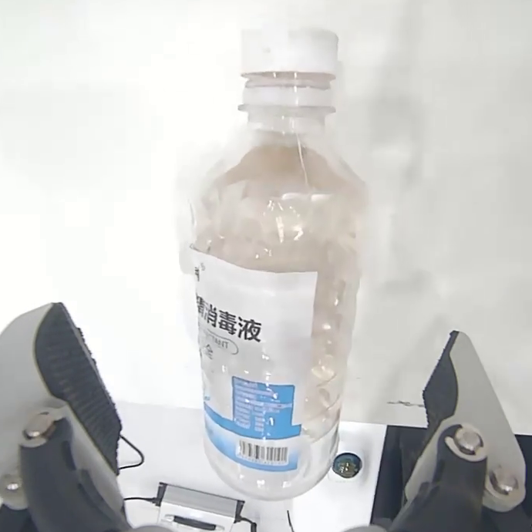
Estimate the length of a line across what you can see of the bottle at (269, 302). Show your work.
True span: about 16.8 cm
Endpoints: (250, 497), (296, 30)
Apparent span = sqrt((296 - 250)^2 + (497 - 30)^2) = 469 px
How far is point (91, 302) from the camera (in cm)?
19.6
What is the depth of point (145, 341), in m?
0.206
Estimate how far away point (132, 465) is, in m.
1.134
